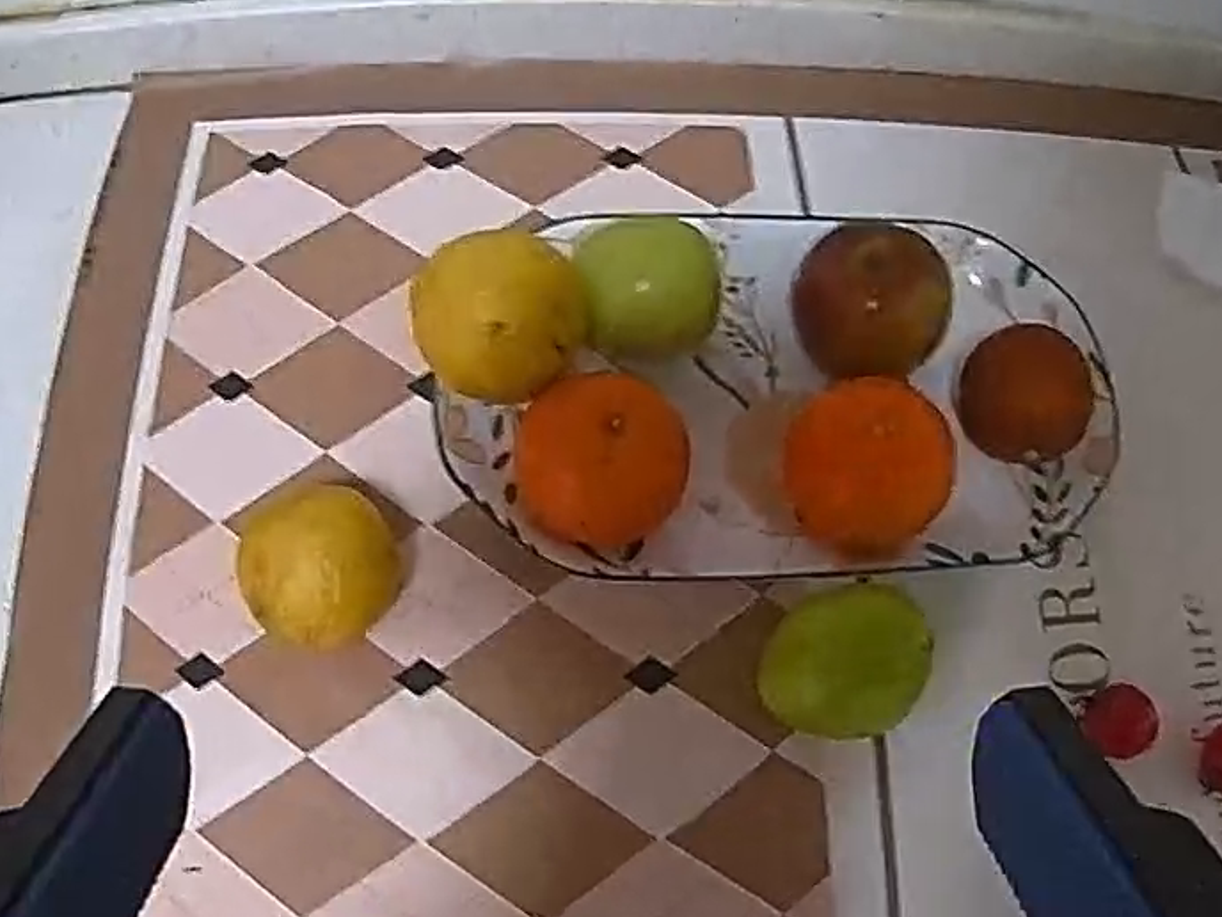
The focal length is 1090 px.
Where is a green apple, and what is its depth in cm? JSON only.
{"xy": [649, 269], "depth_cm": 40.1}
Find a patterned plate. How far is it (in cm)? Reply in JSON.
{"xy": [746, 381], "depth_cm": 43.7}
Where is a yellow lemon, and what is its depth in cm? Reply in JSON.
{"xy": [499, 301], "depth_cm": 36.9}
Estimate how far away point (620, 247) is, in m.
0.405
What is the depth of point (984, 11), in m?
0.505
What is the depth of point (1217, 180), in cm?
51.7
